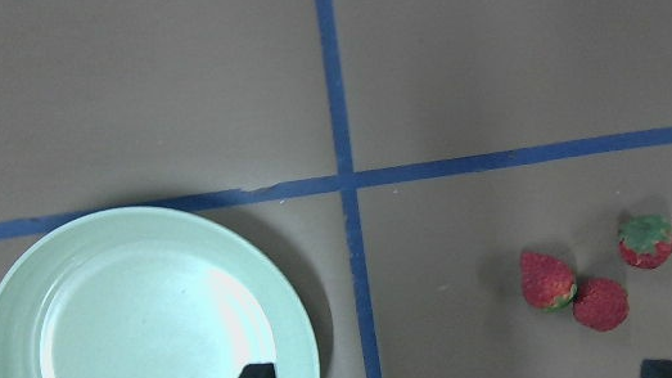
**Question:** How far does the camera sit from the strawberry at (x=548, y=278)? (Unit: inches)
**Answer:** 13.4

**Question:** What gripper opening do I need for the strawberry at (x=548, y=278)? (Unit: inches)
**Answer:** 1.2

**Question:** Find the depth of the pale mint plate at (x=130, y=316). (Unit: inches)
**Answer:** 12.8

